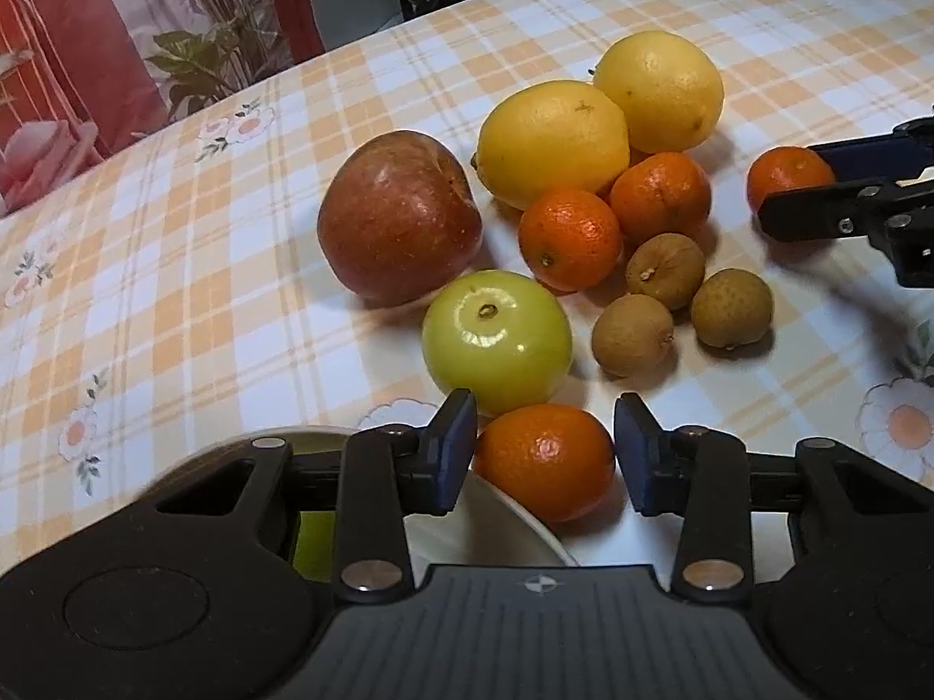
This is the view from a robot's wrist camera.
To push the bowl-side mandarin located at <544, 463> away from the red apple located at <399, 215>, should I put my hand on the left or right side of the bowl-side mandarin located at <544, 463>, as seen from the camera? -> left
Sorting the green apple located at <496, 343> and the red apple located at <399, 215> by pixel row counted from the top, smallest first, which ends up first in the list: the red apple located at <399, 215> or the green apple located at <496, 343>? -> the red apple
